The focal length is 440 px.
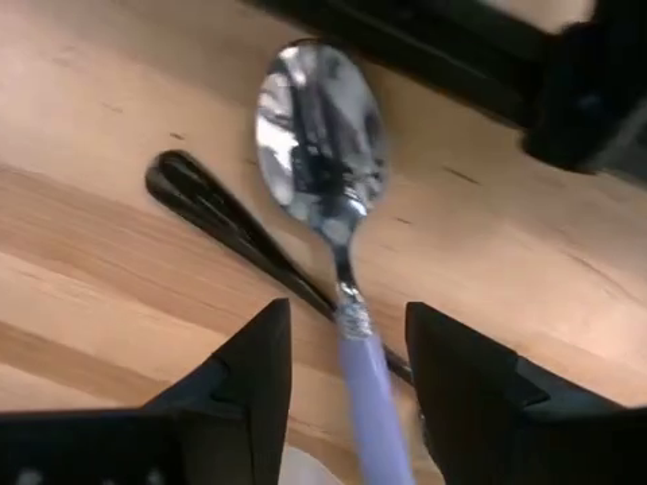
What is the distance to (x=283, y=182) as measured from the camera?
12.3 cm

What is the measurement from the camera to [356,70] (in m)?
0.12

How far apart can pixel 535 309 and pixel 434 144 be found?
6.4cm

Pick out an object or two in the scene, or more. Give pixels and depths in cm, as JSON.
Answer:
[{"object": "lilac-handled spoon", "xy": [330, 160], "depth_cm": 12.0}]

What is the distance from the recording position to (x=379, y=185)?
0.413ft

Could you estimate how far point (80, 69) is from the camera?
0.12 m

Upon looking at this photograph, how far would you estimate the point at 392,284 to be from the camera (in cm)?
14.1

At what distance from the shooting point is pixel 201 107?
0.12 m

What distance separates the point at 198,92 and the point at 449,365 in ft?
0.32

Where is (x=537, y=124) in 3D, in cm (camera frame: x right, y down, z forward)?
(5.1, -2.8, 10.4)

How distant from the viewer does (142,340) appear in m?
0.15

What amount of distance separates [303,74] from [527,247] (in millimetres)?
85

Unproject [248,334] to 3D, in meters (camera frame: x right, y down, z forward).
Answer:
(-0.014, 0.017, 0.082)

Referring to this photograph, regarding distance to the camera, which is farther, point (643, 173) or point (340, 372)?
point (340, 372)

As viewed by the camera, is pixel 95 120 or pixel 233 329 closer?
pixel 95 120

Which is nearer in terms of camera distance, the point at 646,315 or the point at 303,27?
the point at 303,27

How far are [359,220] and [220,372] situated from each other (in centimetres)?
7.2

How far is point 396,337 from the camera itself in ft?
0.49
